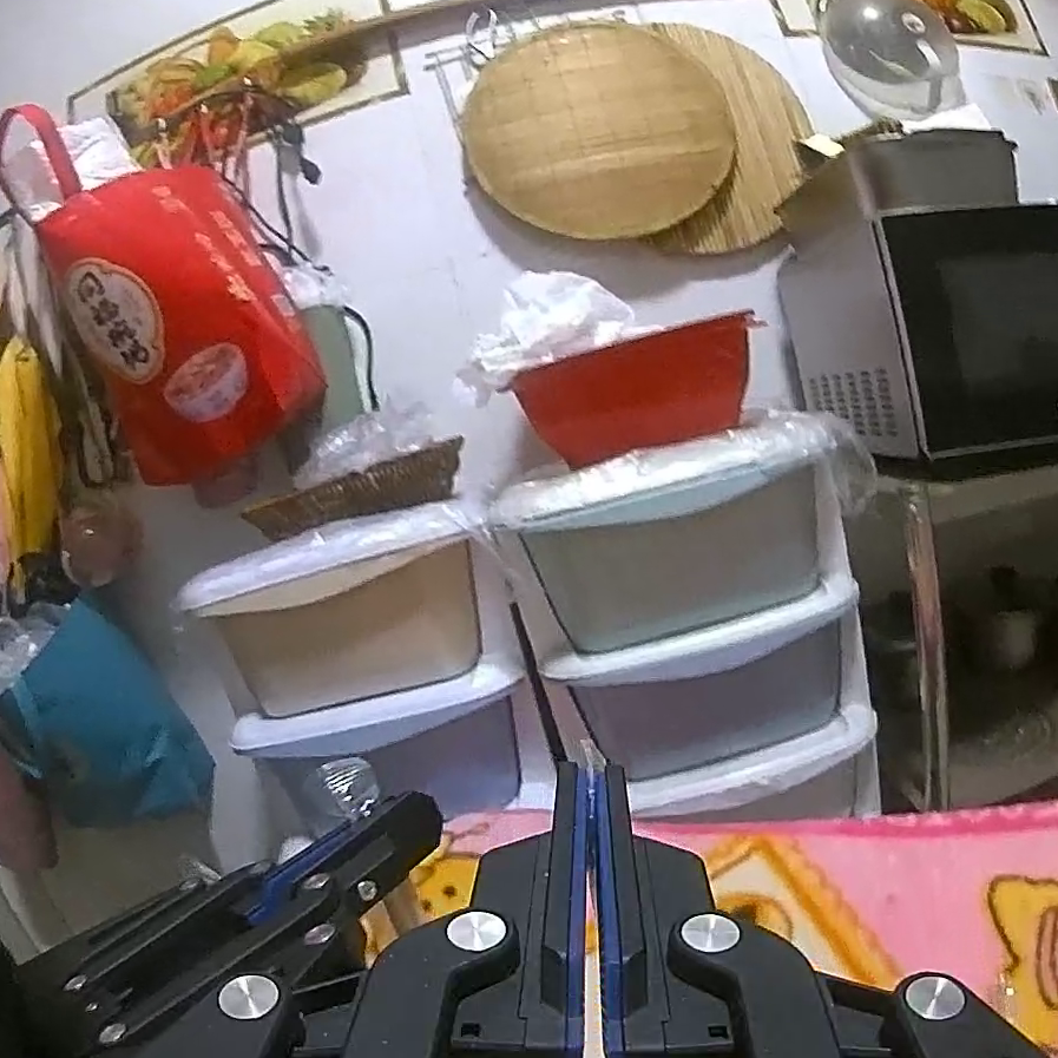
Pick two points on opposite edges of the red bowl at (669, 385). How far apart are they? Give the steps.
Real span: about 23.8 cm
Opposite edges: (530, 421), (748, 366)
Apparent span = sqrt((748 - 530)^2 + (421 - 366)^2) = 225 px
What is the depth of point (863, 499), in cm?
72.4
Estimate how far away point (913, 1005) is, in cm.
6.4
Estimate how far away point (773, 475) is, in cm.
64.1
